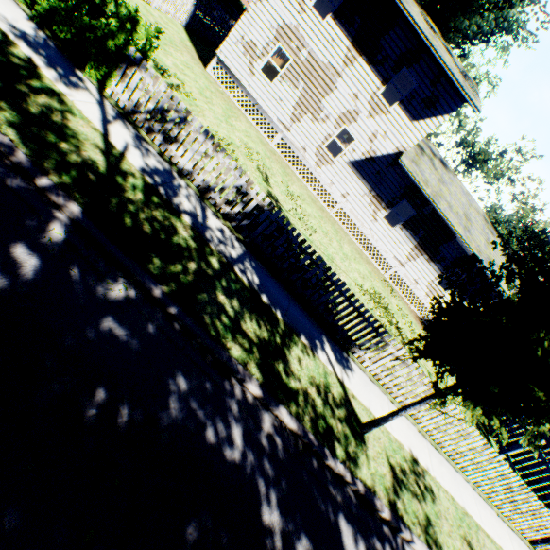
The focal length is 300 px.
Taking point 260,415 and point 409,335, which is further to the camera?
point 409,335

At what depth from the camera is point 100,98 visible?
683cm

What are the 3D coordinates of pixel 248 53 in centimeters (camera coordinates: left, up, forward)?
(134, 1115, 1496)

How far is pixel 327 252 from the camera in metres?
12.7

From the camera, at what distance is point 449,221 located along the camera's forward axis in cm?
1464

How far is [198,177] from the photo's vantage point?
7.57m

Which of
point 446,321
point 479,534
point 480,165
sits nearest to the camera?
point 446,321

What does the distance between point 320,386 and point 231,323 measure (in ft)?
8.17

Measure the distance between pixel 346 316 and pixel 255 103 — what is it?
43.2 ft

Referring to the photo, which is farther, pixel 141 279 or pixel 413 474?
pixel 413 474

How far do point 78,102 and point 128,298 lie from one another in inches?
180

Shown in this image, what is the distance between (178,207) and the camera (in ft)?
21.5

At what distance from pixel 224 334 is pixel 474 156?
65.2 metres

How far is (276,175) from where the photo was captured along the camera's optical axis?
14.0 m

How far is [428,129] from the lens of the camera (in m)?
14.4

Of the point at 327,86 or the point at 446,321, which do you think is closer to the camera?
the point at 446,321

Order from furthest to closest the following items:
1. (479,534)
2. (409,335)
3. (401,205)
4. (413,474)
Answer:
(401,205) > (409,335) > (479,534) > (413,474)

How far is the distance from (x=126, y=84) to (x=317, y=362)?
785 centimetres

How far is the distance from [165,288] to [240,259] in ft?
8.10

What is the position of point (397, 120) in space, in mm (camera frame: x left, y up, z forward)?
(-6049, 7633, 14541)

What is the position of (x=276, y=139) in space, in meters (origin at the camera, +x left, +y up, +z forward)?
(-0.09, 7.41, 16.30)

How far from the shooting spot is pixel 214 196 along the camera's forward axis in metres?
7.67

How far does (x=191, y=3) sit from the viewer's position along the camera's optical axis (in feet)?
55.9
